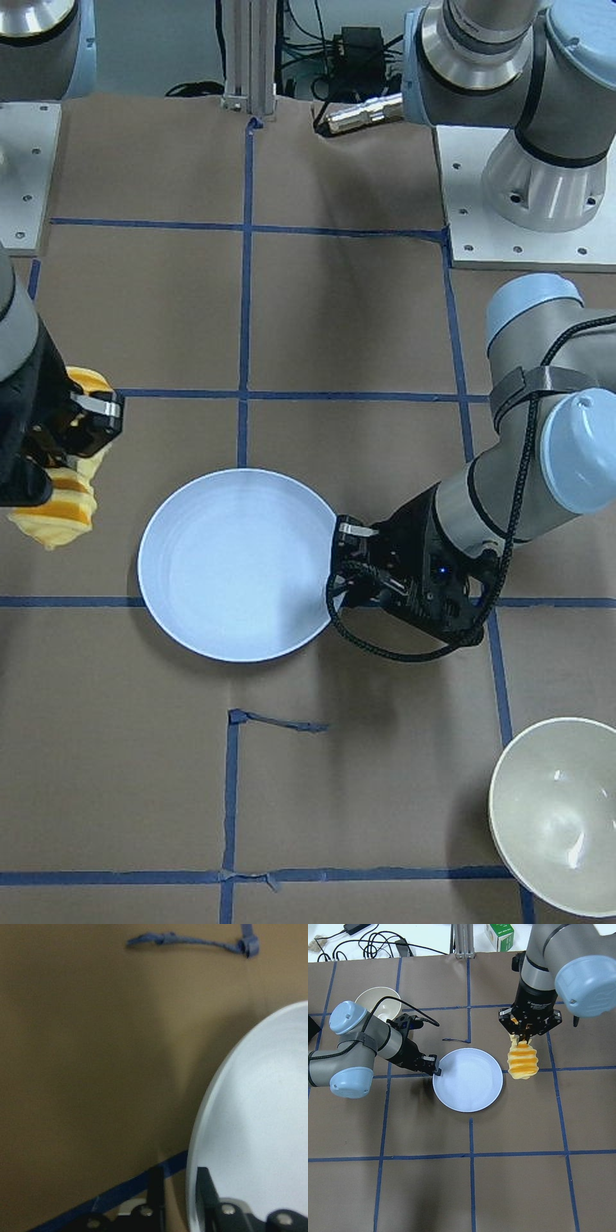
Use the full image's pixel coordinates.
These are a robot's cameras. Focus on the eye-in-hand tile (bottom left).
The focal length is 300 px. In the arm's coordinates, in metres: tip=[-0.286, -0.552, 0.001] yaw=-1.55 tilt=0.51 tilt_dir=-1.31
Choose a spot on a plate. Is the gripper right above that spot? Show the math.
Plate: pixel (282, 1116)
Going straight down, the gripper lands at: (171, 1181)
Error right in the image ≈ 0.088 m
Error up in the image ≈ 0.030 m
Image right, in the arm's axes = (cos(yaw), sin(yaw)) = (cos(-1.55), sin(-1.55)) = (0.021, -1.000)
Image up, in the arm's axes = (-sin(yaw), cos(yaw)) = (1.000, 0.021)
Move = error right × image right + error up × image up = 0.088 × (0.021, -1.000) + 0.030 × (1.000, 0.021) = (0.032, -0.087) m
Goal = tip + move = (-0.286, -0.552) + (0.032, -0.087) = (-0.254, -0.639) m
Distance to move = √(0.032² + (-0.087)²) = 0.093 m
Lined up (within 0.02 m)? 0.093 ≥ 0.02, so no
